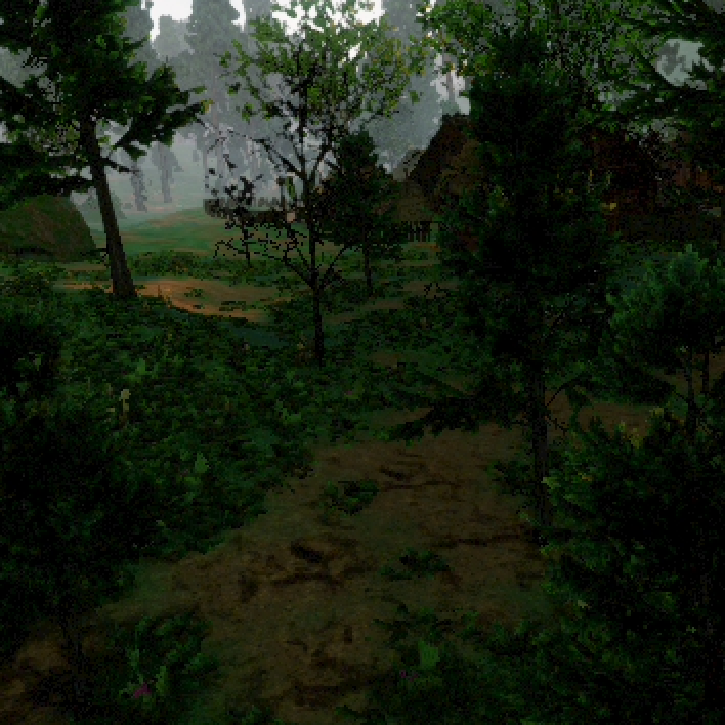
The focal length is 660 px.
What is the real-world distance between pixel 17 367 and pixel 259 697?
3581 millimetres

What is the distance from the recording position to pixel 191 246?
41840mm

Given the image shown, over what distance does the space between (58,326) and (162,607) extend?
3713 millimetres

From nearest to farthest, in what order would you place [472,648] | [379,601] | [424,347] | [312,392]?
[472,648] → [379,601] → [312,392] → [424,347]

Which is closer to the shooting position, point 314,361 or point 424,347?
point 314,361

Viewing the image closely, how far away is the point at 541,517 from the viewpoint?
884 centimetres

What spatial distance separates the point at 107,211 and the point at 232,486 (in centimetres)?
1058

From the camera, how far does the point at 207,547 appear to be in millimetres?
9115

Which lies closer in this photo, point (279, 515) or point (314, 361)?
point (279, 515)

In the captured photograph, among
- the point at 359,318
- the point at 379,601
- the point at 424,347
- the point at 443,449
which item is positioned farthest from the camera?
the point at 359,318

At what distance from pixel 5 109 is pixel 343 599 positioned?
15778mm

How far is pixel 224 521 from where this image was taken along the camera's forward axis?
9.78 metres

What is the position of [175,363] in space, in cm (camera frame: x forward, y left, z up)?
(1416, 383, 4)

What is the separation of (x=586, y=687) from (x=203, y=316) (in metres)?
18.0

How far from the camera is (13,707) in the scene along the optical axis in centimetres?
646

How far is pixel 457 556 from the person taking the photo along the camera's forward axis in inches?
344

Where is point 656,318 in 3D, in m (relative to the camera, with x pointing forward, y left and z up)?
(3.24, -1.52, 0.23)

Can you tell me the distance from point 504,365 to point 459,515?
2985 millimetres

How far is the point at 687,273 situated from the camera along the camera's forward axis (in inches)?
124

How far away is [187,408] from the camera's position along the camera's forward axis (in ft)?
42.0

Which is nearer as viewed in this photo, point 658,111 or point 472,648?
point 472,648

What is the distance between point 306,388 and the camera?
14706 millimetres

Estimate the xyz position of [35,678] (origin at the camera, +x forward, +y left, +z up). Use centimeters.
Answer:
(683, 303, -294)
